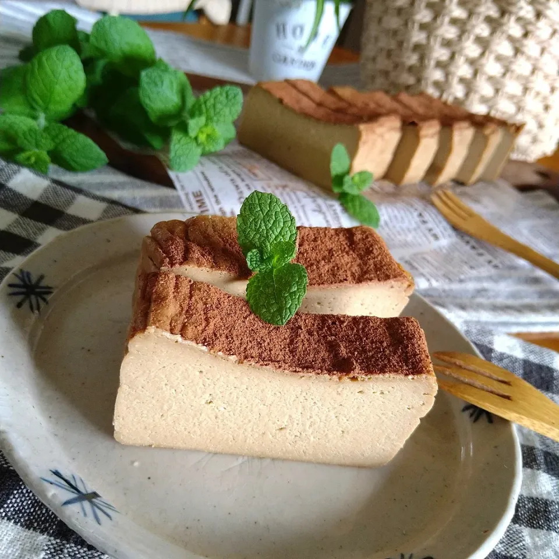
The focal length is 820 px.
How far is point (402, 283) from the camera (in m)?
0.234
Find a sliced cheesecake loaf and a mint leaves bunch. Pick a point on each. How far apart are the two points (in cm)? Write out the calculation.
Sliced cheesecake loaf: pixel (268, 379), depth ≈ 20.8 cm
Mint leaves bunch: pixel (271, 258), depth ≈ 21.7 cm
Offset in the image plane ≈ 3.1 cm
Depth offset = 21.7 - 20.8 = 0.9 cm
Distance = √(offset in the image plane² + depth offset²) = √(3.1² + 0.9²) = 3.2 cm
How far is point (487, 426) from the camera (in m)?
0.230
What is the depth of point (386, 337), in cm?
21.6
